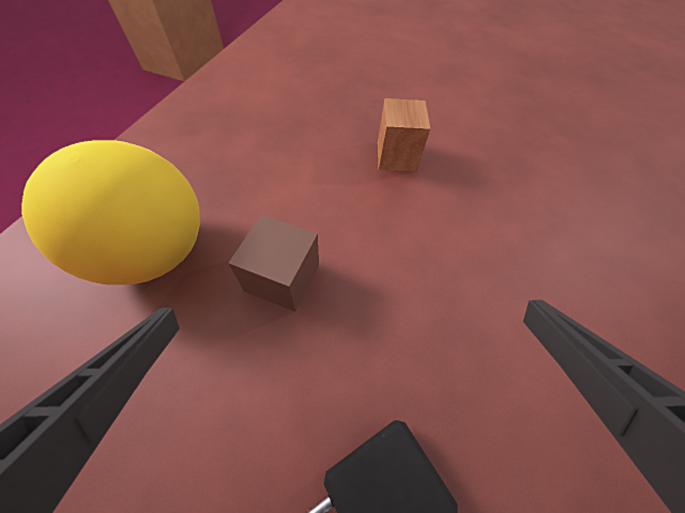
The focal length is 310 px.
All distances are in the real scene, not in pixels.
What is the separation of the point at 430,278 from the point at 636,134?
9.13 inches

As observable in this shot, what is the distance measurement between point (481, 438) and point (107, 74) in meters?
2.458

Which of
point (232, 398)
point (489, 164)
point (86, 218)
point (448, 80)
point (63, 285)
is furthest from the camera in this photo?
point (448, 80)

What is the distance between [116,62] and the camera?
1.852m

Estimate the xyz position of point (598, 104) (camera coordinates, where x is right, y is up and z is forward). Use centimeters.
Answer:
(22.4, 13.4, 27.0)

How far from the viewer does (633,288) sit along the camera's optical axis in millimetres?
175

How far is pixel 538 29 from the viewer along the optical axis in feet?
1.117

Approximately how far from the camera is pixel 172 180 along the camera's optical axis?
138mm

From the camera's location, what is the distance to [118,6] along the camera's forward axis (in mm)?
1540

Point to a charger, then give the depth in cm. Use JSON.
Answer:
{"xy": [386, 478], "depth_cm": 11.4}

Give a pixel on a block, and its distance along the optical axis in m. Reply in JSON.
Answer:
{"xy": [276, 262], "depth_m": 0.140}

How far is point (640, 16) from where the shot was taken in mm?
369

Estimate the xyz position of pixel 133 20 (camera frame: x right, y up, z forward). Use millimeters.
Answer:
(-1069, 1206, 1572)

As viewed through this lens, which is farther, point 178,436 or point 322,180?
point 322,180

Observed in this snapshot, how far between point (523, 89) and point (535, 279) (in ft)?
0.656

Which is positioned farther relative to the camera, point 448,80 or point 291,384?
point 448,80

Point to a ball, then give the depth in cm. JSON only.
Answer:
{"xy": [110, 212], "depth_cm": 11.7}

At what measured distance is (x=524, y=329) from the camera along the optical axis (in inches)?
6.30

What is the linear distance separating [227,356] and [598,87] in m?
0.381

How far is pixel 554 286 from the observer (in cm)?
17.4
